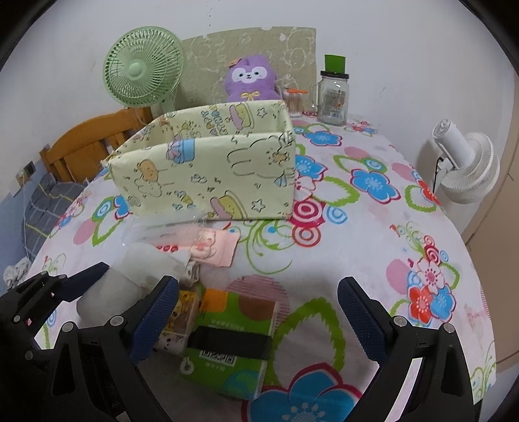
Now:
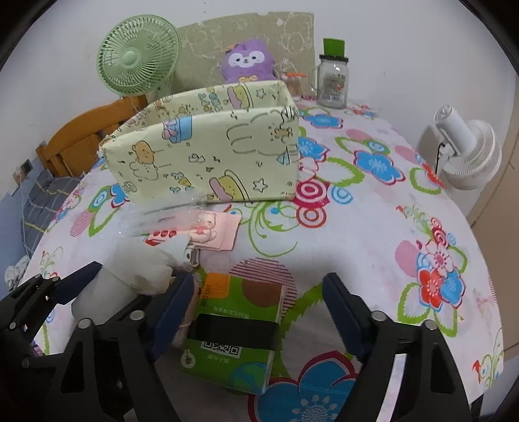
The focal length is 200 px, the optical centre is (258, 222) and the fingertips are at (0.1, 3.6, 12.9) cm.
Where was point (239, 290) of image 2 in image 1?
[236, 305]
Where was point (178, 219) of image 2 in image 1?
[180, 236]
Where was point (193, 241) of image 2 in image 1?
[193, 257]
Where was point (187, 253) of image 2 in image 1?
[189, 269]
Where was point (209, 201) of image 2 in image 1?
[209, 219]
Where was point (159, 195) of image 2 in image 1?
[162, 211]
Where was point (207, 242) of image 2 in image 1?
[206, 258]
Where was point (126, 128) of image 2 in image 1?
[131, 144]
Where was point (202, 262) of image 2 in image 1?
[202, 277]
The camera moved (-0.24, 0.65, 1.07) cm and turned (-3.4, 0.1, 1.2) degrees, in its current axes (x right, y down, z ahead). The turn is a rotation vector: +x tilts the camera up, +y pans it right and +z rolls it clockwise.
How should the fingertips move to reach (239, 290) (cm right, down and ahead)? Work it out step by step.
Match in image 1: (236, 305)
Lens distortion: small
With the camera's turn undone = (236, 305) rotated by (3.4, -0.1, -1.2) degrees = (238, 292)
Shift in y = 292 - 290 = 2 px, too small to triangulate
Estimated depth ≈ 12.1 cm
Right of the camera ≈ -1.2 cm
Down from the camera ≈ 4.3 cm
Offset = (right, down, depth) - fingertips = (-1.2, 4.3, 12.1) - (0.1, 3.6, 12.9) = (-1.3, 0.7, -0.8) cm
Is that point where the fingertips would close? yes
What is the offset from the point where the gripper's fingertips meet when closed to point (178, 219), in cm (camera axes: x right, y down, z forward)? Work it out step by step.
Match in image 1: (180, 236)
Lens distortion: small
With the camera's turn undone = (180, 236) rotated by (3.4, -0.1, -1.2) degrees = (180, 226)
Shift in y = 226 - 219 = 7 px, too small to triangulate
Estimated depth ≈ 18.8 cm
Right of the camera ≈ -7.9 cm
Down from the camera ≈ -0.2 cm
Offset = (right, down, depth) - fingertips = (-7.9, -0.2, 18.8) - (0.1, 3.6, 12.9) = (-8.0, -3.8, 5.9) cm
Is that point where the fingertips would close? no
